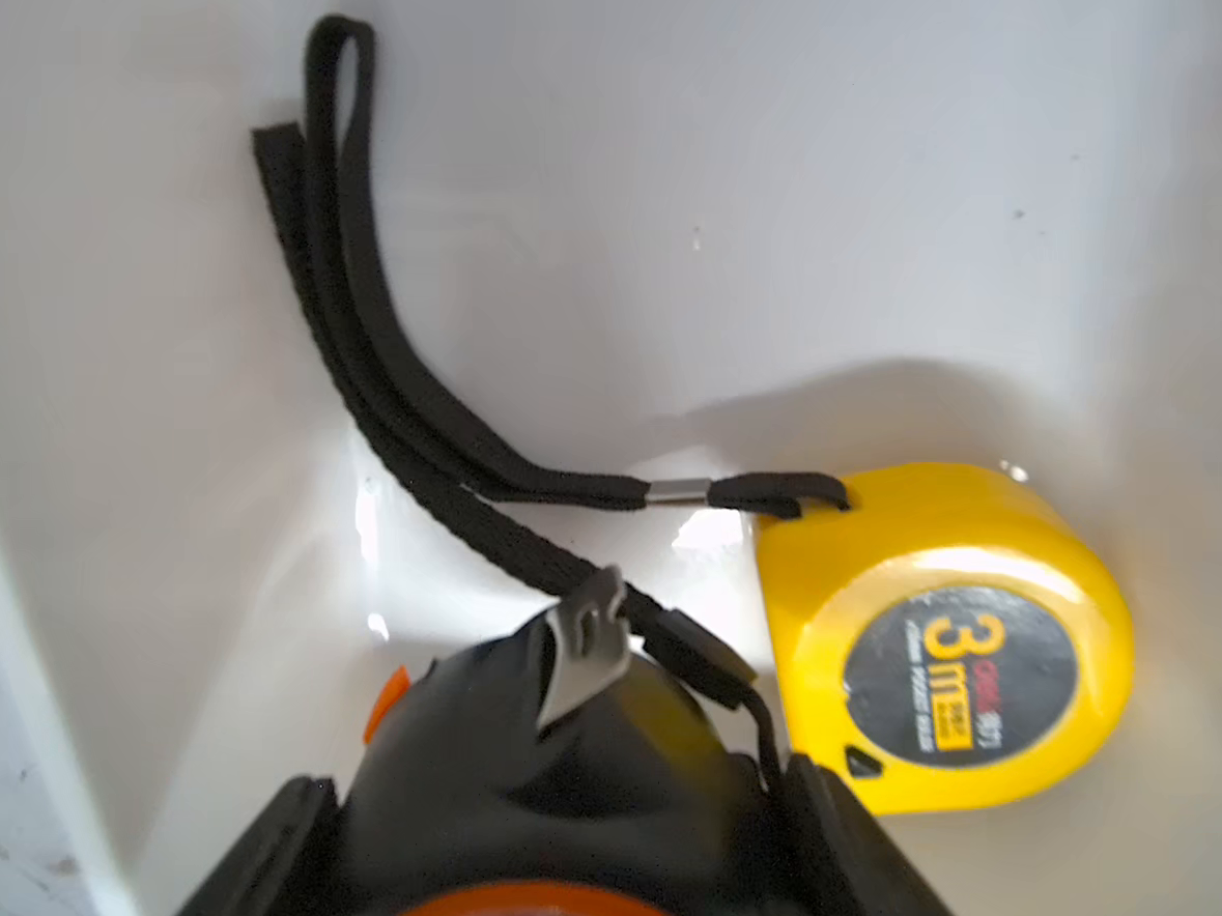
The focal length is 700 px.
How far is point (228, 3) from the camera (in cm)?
10.7
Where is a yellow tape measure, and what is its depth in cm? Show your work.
Pixel: (948, 618)
Opposite edges: (778, 666), (1124, 603)
Apparent size = sqrt((1124 - 778)^2 + (666 - 603)^2) = 352 px
Actual size ≈ 5.3 cm
Distance = focal length * actual size / apparent size = 700 * 5.3 / 352 = 10.5 cm
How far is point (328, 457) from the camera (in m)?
0.135
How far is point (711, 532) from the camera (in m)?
0.136
